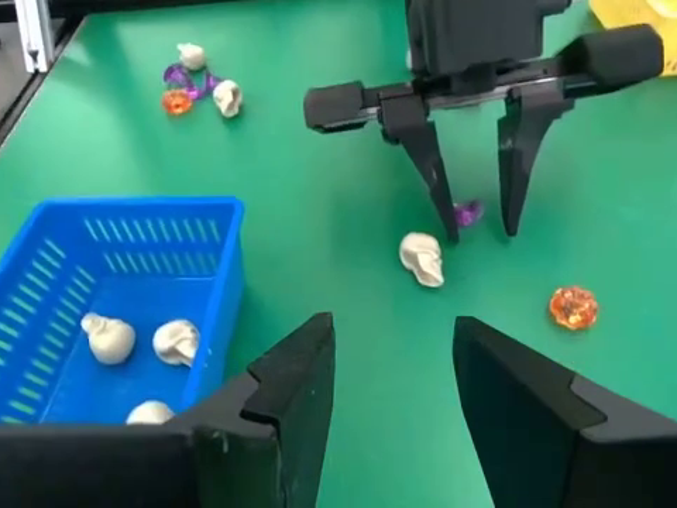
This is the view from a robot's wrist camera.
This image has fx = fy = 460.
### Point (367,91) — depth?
roughly 0.261 meters

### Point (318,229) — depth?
roughly 0.294 meters

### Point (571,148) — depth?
roughly 0.318 meters

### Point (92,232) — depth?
roughly 0.253 meters

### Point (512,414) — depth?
roughly 0.072 meters

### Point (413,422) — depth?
roughly 0.218 meters

